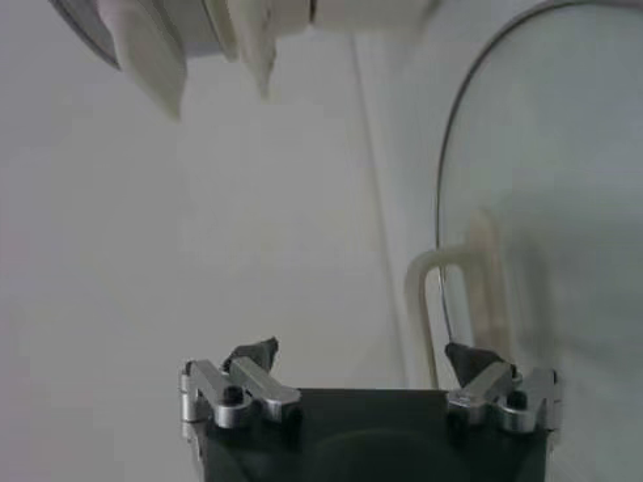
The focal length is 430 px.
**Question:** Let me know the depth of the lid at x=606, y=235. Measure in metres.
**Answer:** The lid at x=606, y=235 sits about 0.166 m away.

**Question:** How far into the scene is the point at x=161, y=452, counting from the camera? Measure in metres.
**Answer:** It's 0.577 m away.

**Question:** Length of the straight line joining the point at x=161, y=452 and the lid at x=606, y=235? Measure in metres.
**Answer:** roughly 0.595 m

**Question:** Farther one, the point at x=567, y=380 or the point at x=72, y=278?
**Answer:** That would be the point at x=72, y=278.

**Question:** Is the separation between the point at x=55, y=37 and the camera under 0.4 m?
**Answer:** no

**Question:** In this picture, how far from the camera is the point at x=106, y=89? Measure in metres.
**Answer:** That's 0.558 m.

